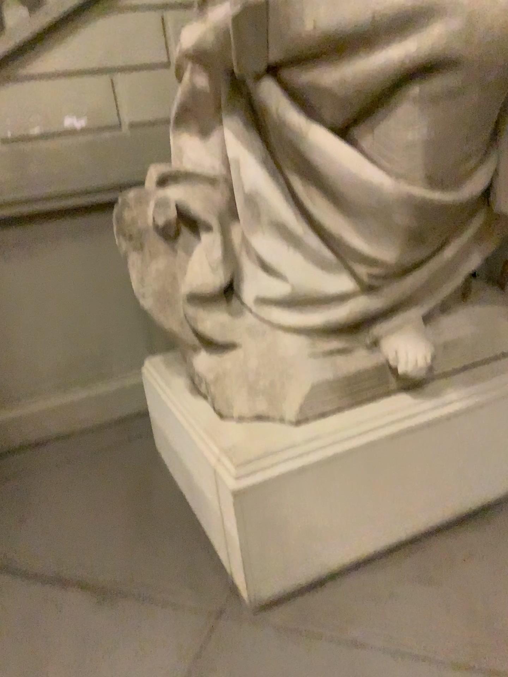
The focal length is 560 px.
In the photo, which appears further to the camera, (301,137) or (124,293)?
(124,293)

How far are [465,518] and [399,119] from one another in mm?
1415

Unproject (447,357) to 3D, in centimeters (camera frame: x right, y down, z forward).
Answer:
(71, 9, 206)

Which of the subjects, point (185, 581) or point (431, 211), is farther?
point (185, 581)

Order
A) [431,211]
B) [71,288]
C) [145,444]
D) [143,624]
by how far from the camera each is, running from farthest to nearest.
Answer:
[71,288] → [145,444] → [143,624] → [431,211]

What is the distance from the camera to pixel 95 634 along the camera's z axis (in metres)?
1.80

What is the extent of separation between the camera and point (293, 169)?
1723 mm

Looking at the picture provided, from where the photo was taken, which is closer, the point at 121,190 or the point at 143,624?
the point at 143,624

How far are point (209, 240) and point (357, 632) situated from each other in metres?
1.34

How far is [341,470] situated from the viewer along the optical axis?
180cm

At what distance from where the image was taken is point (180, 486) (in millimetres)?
2367

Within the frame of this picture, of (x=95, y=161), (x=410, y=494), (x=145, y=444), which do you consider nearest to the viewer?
(x=410, y=494)

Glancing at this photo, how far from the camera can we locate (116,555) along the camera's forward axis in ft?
6.95

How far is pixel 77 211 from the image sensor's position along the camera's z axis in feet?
9.88

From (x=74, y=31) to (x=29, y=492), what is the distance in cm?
234

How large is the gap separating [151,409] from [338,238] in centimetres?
127

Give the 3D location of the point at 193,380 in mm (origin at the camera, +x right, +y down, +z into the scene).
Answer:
(-221, 185, 2088)

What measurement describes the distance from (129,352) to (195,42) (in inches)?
69.5

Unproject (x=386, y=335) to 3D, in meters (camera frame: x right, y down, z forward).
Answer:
(0.45, 0.02, 1.90)

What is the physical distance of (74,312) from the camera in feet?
9.86

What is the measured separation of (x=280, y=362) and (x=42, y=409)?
167 centimetres

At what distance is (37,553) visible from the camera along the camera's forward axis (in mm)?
2199

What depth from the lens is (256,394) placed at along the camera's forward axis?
190 centimetres
